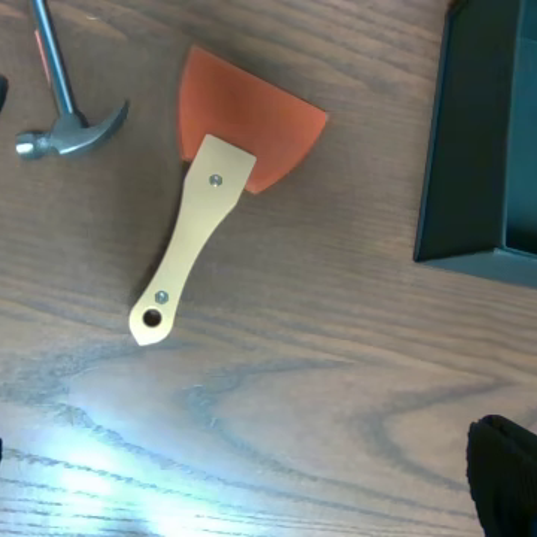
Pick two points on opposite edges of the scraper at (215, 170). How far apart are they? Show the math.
True span ≈ 17.6 cm
Endpoints: (133, 336), (261, 80)
Span in pixels = √((261 - 133)² + (336 - 80)²) = 286 px
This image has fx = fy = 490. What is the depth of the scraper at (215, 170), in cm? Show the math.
Depth = focal length × true span / span in pixels = 490 × 17.6 / 286 = 30.2 cm
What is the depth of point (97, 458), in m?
0.276
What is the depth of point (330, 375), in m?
0.302
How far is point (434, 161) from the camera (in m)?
0.318
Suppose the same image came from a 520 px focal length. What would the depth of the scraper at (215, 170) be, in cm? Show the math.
Depth = focal length × true span / span in pixels = 520 × 17.6 / 286 = 32.0 cm
